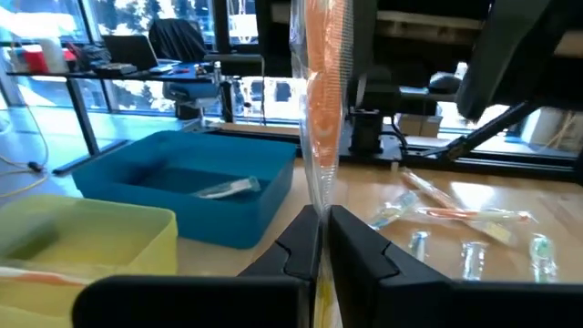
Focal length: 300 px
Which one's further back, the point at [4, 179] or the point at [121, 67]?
the point at [4, 179]
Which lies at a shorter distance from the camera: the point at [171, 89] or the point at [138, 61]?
the point at [138, 61]
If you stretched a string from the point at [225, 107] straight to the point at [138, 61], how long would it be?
0.68 m
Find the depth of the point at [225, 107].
2.14 m
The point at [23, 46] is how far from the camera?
2.03 m
